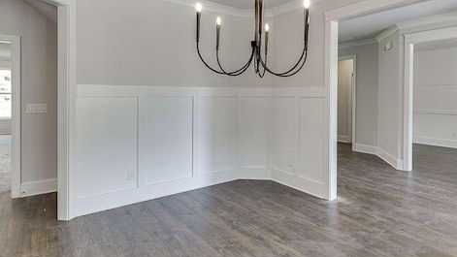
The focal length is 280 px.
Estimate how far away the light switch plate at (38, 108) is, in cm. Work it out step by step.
Endpoints: (26, 108), (48, 108)
True size ≈ 29.0 cm
Size in the image = 48 − 26 = 22 px
Distance from the camera = focal length × true size / size in the image = 280 × 29.0 / 22 = 369.1 cm
